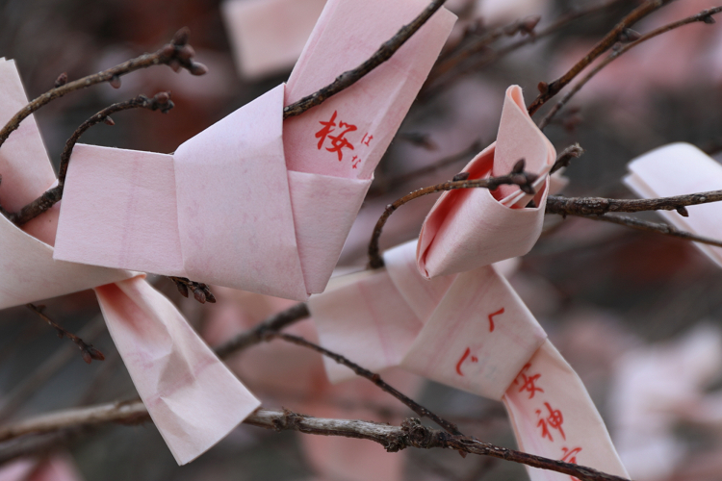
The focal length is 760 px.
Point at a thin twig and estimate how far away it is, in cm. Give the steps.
Pixel: (370, 378)
Edges: (268, 334), (460, 432)
Span in the image = sqrt((460 - 268)^2 + (432 - 334)^2) = 216 px
True span: about 4.9 cm
Distance from the camera = focal length * true span / span in the image = 760 * 4.9 / 216 = 17.2 cm
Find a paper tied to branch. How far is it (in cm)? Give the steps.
Pixel: (465, 351)
Edges: (338, 279), (624, 469)
Span in the image = sqrt((624 - 338)^2 + (469 - 279)^2) = 343 px
True span: about 8.1 cm
Distance from the camera = focal length * true span / span in the image = 760 * 8.1 / 343 = 17.9 cm
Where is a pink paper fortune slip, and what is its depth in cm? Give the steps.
Pixel: (488, 211)
Edges: (444, 274), (534, 124)
Span in the image = sqrt((534 - 444)^2 + (274 - 124)^2) = 175 px
True span: about 3.4 cm
Distance from the camera = focal length * true span / span in the image = 760 * 3.4 / 175 = 14.8 cm
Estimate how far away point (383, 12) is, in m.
0.151
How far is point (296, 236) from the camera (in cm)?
15.0
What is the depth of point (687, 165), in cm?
18.6
